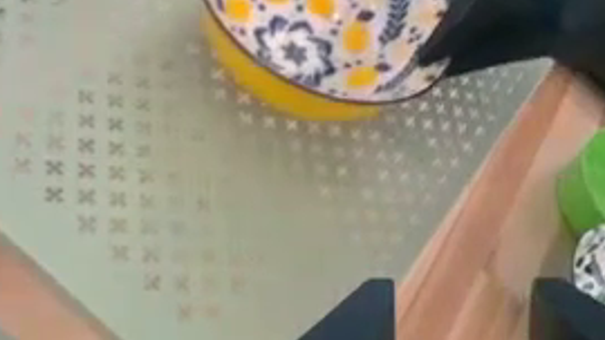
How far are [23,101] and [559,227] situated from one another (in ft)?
1.430

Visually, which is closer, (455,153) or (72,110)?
(72,110)

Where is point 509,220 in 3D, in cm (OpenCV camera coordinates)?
(16.6, 4.0, 56.2)

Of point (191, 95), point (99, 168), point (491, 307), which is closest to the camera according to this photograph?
point (99, 168)

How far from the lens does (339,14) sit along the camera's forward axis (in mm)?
389

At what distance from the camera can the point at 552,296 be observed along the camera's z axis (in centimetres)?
9.5

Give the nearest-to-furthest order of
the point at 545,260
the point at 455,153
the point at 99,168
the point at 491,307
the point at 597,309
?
the point at 597,309
the point at 99,168
the point at 455,153
the point at 491,307
the point at 545,260

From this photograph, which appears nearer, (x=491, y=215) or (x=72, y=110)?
(x=72, y=110)

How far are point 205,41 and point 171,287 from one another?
12.2 cm

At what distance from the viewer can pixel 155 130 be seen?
0.310 meters

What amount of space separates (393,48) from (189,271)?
0.548 ft

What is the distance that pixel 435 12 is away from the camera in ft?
1.260

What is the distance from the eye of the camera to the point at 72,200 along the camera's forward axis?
0.282 metres

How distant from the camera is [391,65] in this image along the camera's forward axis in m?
0.374

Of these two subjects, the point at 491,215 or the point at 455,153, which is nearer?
the point at 455,153

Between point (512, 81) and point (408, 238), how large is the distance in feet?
0.472

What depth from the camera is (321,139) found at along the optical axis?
13.58 inches

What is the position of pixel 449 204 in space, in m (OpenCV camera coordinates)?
(0.074, 0.017, 0.357)

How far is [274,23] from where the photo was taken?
375 mm

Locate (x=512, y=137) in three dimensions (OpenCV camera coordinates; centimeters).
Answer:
(18.2, -2.8, 61.2)

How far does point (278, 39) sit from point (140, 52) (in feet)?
0.252

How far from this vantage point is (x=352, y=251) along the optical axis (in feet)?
1.052
